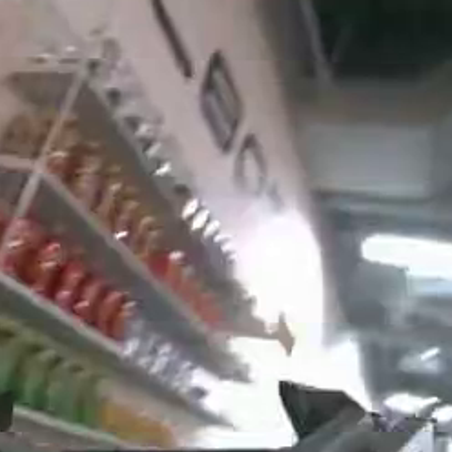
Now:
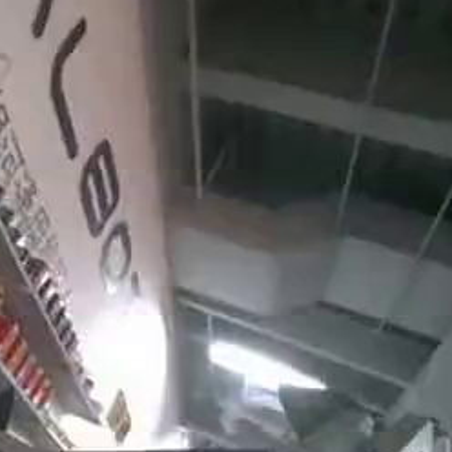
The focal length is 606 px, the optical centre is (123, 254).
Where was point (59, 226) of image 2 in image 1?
[190, 151]
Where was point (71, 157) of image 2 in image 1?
[188, 77]
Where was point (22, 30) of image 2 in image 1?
out of view
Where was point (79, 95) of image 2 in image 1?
[183, 9]
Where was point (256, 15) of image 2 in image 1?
out of view
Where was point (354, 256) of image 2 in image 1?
out of view
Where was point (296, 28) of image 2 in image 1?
out of view
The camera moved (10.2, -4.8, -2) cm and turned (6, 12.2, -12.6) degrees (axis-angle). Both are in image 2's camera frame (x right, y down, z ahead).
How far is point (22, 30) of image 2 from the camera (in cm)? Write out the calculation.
In image 1: out of view, so can't triangulate
Estimated depth ~ 250.2 cm
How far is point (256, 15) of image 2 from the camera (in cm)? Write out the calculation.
In image 1: out of view, so can't triangulate
Estimated depth ~ 419.5 cm
